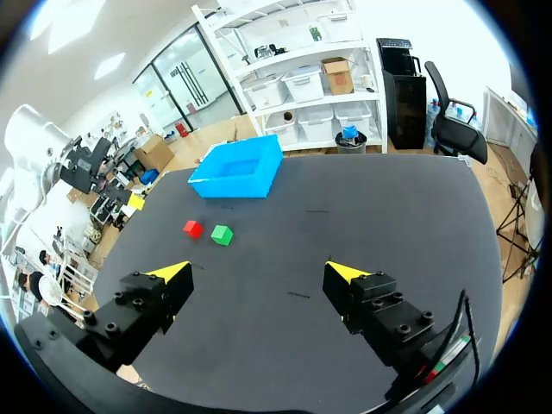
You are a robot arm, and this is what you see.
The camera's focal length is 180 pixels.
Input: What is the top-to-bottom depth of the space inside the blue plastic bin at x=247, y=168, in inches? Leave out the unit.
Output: 2.7
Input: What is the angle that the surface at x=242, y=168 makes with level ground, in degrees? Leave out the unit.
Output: 2
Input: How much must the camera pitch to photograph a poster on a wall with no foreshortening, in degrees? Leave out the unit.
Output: 45
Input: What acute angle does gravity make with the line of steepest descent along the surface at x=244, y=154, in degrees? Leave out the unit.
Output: 6
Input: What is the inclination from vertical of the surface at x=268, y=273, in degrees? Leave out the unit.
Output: 90
